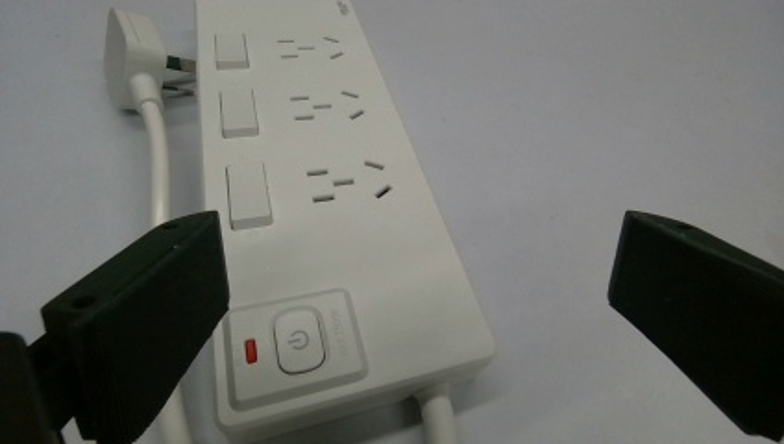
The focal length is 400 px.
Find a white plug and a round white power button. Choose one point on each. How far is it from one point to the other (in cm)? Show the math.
White plug: pixel (128, 56), depth ≈ 16.6 cm
Round white power button: pixel (298, 339), depth ≈ 11.6 cm
Offset in the image plane ≈ 13.2 cm
Depth offset = 16.6 - 11.6 = 5.0 cm
Straight-line distance = √(offset in the image plane² + depth offset²) = √(13.2² + 5.0²) = 14.1 cm
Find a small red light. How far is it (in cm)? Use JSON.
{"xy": [248, 352], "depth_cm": 11.2}
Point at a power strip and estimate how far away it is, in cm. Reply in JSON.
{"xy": [343, 213], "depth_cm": 14.7}
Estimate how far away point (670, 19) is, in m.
0.338
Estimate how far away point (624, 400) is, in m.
0.148
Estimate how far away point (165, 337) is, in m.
0.069
